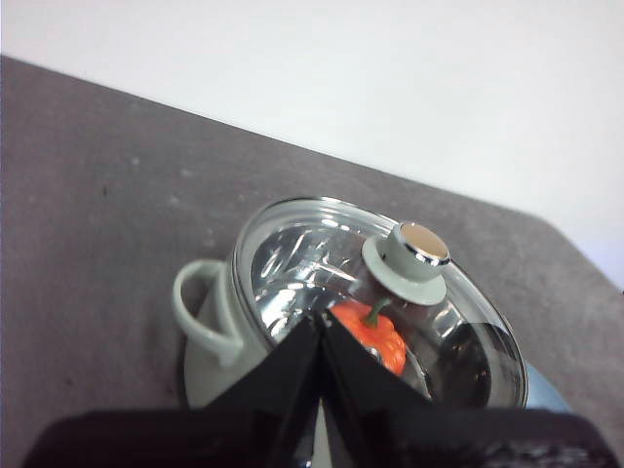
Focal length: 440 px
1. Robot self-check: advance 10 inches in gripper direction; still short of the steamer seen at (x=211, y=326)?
no
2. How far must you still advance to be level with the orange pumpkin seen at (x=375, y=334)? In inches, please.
7.4 inches
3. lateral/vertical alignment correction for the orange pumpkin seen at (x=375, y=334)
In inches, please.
1.8 inches to the right; 5.0 inches down
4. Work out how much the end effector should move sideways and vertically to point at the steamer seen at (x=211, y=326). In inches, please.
2.8 inches to the left; 3.3 inches down
